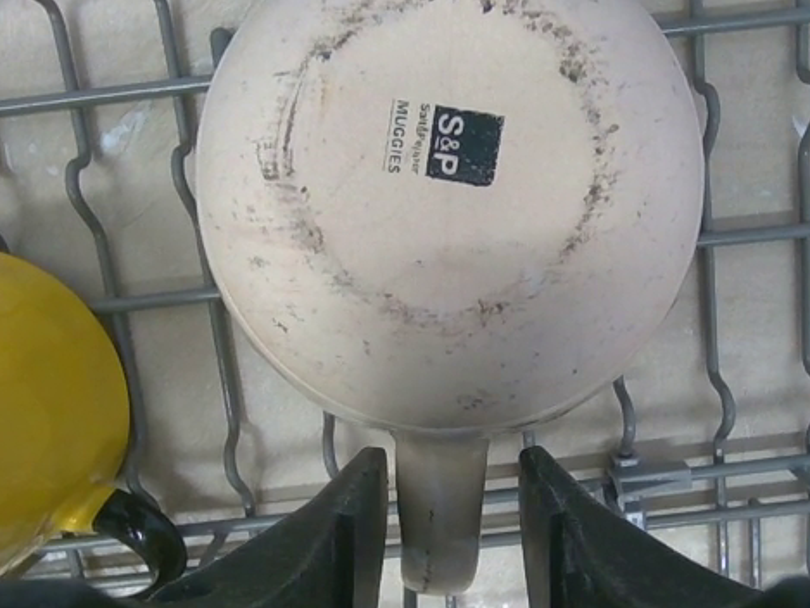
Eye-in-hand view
- To extend this photo's scene beyond the gripper, continuing away from the yellow-green mug near <9, 384>, should I add canvas on the right or left edge?
- right
- Suppose a coordinate system puts the yellow-green mug near <9, 384> at a higher x than the tan mug near <451, 163>. Toward which image side, right or left, does x increase?
- left
- Suppose a depth sensor read the yellow-green mug near <9, 384> as exactly as far away as the tan mug near <451, 163>, and the reading for the tan mug near <451, 163> was accurate. Was the reading for the yellow-green mug near <9, 384> too low or too high?
- too low
- A curtain is lowered over the photo from its top edge. Which of the yellow-green mug near <9, 384> or the tan mug near <451, 163> gets covered first?
- the tan mug
